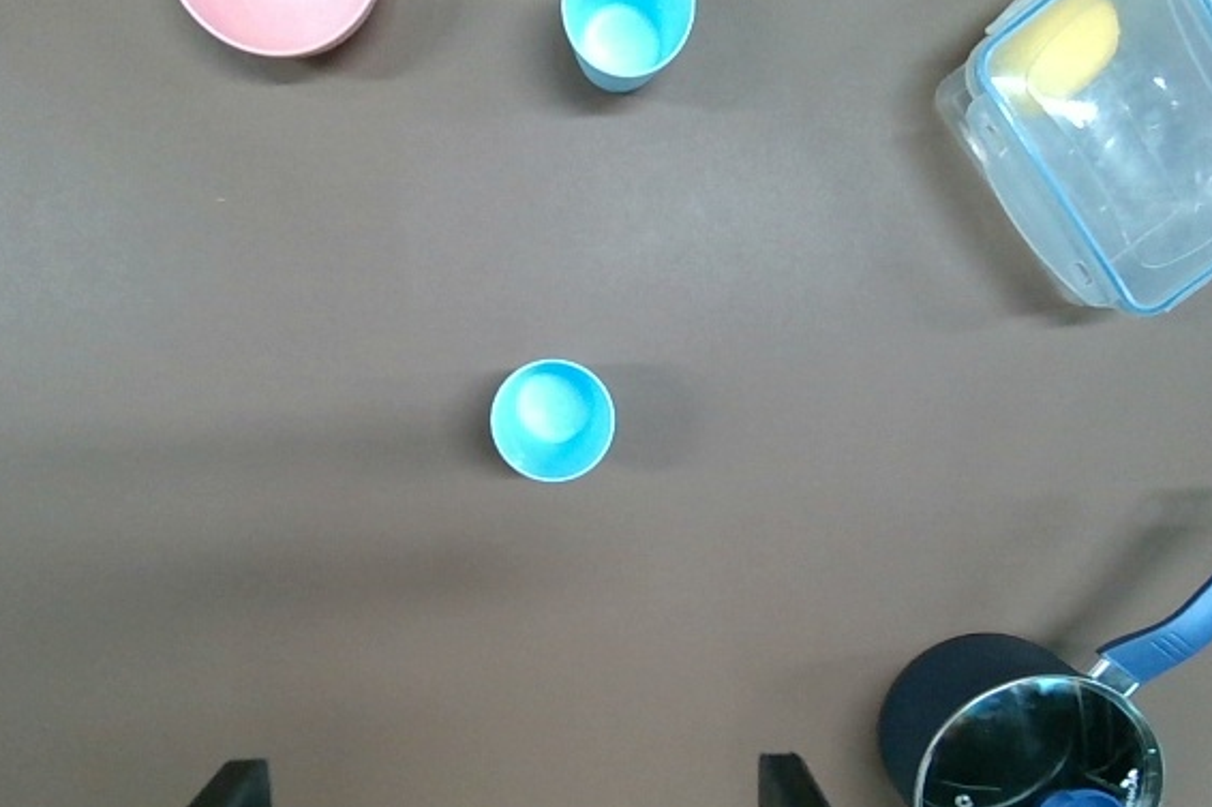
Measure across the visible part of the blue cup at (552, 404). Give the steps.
True span ≈ 8.3 cm
Edge pixels: (552, 360), (552, 480)
Span in the image = 480 - 360 = 120 px
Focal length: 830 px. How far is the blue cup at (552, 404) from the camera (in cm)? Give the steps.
Depth = focal length × true span / span in the image = 830 × 8.3 / 120 = 57.4 cm
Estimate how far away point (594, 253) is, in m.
0.575
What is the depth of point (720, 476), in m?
0.605
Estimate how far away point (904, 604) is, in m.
0.623
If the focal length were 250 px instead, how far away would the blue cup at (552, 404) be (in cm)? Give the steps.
Depth = focal length × true span / span in the image = 250 × 8.3 / 120 = 17.3 cm
